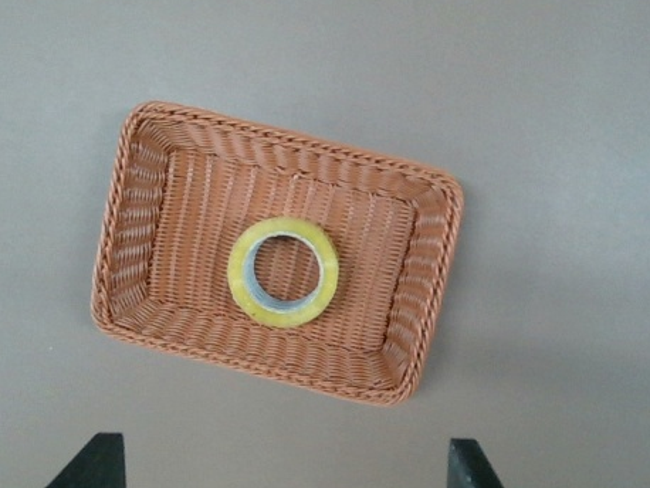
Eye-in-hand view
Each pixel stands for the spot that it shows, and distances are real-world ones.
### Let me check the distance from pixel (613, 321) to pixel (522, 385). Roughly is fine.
~12 cm

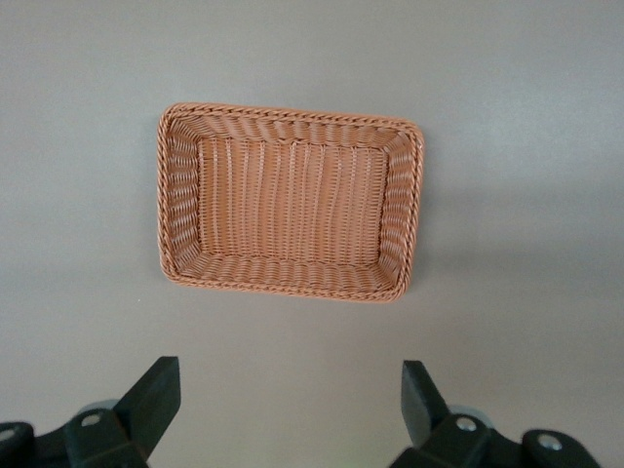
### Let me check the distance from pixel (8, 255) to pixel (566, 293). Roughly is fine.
~86 cm

